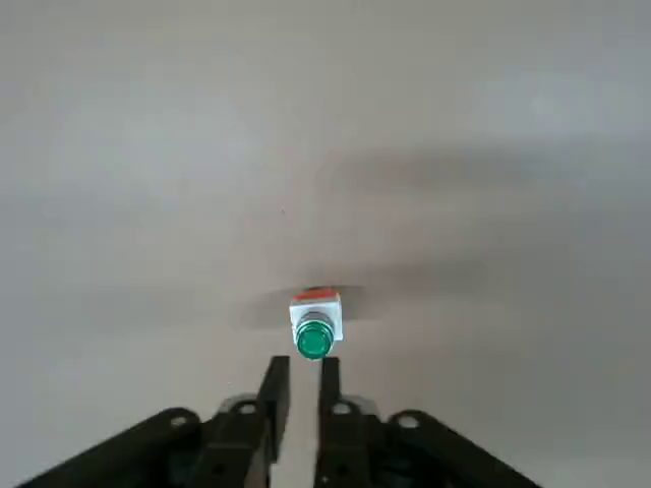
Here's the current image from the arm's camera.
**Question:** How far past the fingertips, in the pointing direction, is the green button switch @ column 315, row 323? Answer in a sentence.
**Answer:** The approach-axis offset between the TCP and the green button switch @ column 315, row 323 is 10.8 cm.

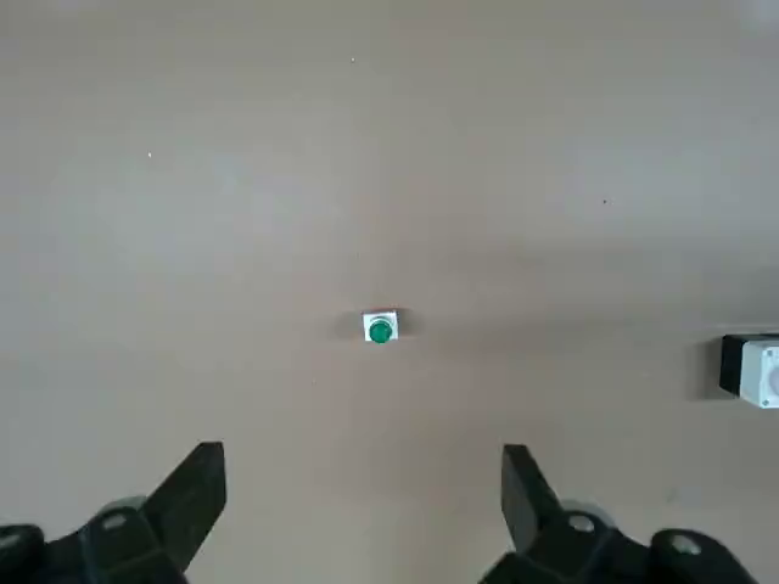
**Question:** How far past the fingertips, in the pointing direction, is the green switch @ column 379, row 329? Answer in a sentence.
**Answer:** The approach-axis offset between the TCP and the green switch @ column 379, row 329 is 34.4 cm.

